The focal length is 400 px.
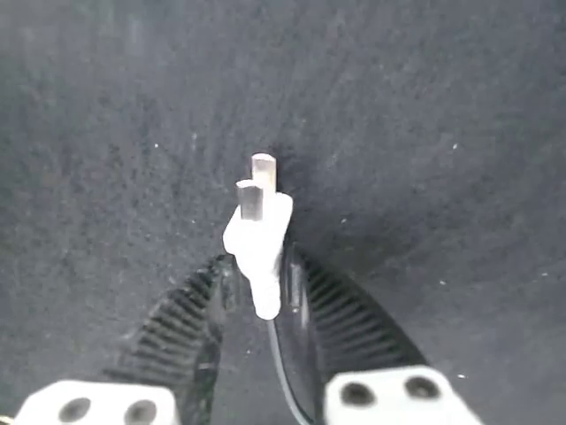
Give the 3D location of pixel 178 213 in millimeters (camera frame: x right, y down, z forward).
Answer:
(-29, 2, 117)

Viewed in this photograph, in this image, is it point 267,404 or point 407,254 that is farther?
point 267,404

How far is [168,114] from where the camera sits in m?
0.104

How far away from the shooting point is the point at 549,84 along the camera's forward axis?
9.6 cm

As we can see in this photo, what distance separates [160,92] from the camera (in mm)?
101

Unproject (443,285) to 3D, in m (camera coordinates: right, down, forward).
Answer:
(0.051, 0.024, 0.124)

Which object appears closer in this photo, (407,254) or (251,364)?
(407,254)

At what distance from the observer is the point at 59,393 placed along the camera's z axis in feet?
0.244

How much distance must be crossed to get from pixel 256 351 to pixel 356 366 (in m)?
0.065

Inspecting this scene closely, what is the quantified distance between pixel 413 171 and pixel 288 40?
0.153ft

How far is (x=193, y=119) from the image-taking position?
0.104 m

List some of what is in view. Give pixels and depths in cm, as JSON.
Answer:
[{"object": "white two-prong plug", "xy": [258, 234], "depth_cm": 10.8}]

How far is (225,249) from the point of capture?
120mm

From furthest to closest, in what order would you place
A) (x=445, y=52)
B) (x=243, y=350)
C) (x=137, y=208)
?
1. (x=243, y=350)
2. (x=137, y=208)
3. (x=445, y=52)

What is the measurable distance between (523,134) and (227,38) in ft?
0.252

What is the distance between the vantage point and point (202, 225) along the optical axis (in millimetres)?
119

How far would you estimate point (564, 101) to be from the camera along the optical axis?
0.320 ft

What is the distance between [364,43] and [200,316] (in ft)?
0.247
